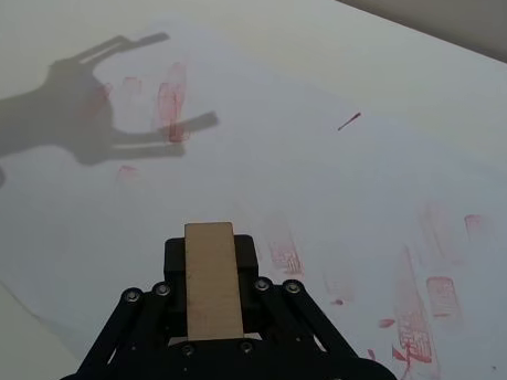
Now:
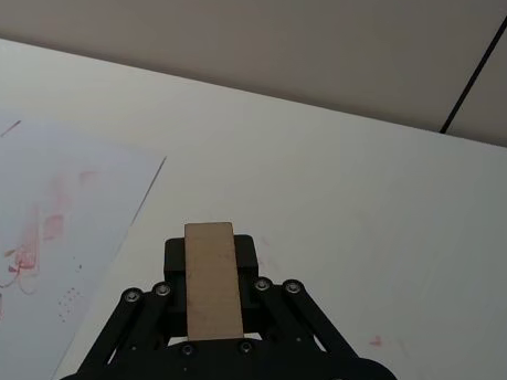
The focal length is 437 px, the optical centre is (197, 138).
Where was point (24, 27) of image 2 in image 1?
out of view
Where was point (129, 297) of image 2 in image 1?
on the gripper
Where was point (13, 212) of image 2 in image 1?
[380, 254]
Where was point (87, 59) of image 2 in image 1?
[440, 38]
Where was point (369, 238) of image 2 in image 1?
out of view
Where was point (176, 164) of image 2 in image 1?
out of view
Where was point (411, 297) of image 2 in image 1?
out of view
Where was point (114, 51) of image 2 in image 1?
[486, 34]
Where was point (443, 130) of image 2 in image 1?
out of view
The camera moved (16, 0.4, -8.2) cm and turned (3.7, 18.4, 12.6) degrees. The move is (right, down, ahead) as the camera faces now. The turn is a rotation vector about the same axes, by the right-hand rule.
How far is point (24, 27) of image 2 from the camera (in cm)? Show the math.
In image 1: out of view, so can't triangulate
Depth ≈ 44.1 cm
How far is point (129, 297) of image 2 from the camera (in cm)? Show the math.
In image 1: it moves with the camera, so can't triangulate
Depth ≈ 14.2 cm
